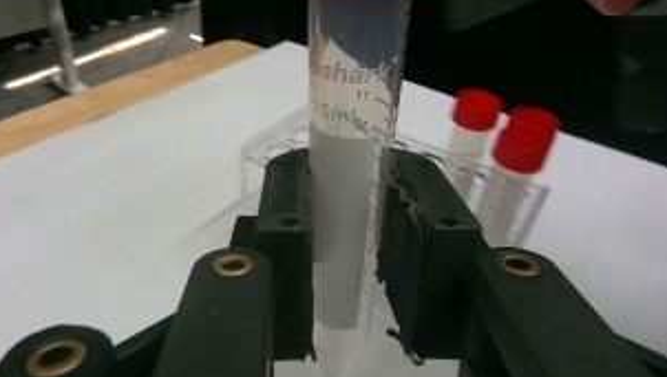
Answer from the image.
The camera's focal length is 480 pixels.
How much farther from the camera is the spot at (47,25) than the spot at (553,364)?
Answer:
146.9cm.
What is the distance between the camera and the spot at (91,69)?
Answer:
184.6cm.
How far is it from the spot at (460,228) over to the spot at (47,25)?
Answer:
183.4cm.
Give me the depth of the spot at (369,367).
Answer:
25.0cm.
Estimate the distance that separates the spot at (91,69) and the spot at (195,104).
Answer:
167.4cm.
How far is the spot at (460,228) from where the picture was taken?
Answer:
7.4cm.
What's the camera depth reading for the spot at (195,104)?
Answer:
45.2cm.
